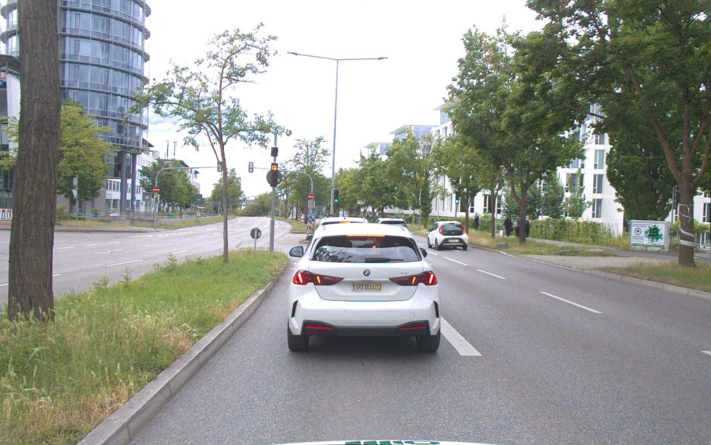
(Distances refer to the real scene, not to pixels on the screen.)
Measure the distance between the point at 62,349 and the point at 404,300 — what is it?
335cm

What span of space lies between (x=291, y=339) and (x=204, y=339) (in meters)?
1.25

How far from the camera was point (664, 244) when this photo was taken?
97.0 ft

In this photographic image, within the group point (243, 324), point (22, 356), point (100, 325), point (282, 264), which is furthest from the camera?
point (282, 264)

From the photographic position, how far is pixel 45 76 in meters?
6.17

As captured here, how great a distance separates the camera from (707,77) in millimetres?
16411

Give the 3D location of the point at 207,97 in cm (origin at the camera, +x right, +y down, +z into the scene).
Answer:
(-398, -298, 1547)

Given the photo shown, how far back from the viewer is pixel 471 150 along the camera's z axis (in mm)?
37427

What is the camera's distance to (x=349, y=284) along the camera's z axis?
21.2 ft

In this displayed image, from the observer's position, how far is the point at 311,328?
6.24m

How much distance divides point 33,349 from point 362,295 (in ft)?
10.3

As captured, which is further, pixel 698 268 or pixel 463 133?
pixel 463 133

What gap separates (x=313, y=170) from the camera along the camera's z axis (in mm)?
65156

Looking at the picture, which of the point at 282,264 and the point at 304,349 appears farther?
the point at 282,264

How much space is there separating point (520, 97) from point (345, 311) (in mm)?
15142

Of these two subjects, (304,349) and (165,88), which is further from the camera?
(165,88)

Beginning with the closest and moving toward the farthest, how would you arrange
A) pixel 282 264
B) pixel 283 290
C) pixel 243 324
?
pixel 243 324, pixel 283 290, pixel 282 264

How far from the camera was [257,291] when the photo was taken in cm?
1144

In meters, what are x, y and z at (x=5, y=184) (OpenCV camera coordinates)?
(-42.54, -3.93, 71.44)

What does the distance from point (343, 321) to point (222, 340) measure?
1.67 m

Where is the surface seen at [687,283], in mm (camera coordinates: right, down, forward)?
(7377, 1388, 13529)

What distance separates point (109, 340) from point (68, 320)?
0.54 meters

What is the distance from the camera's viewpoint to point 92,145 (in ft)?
161
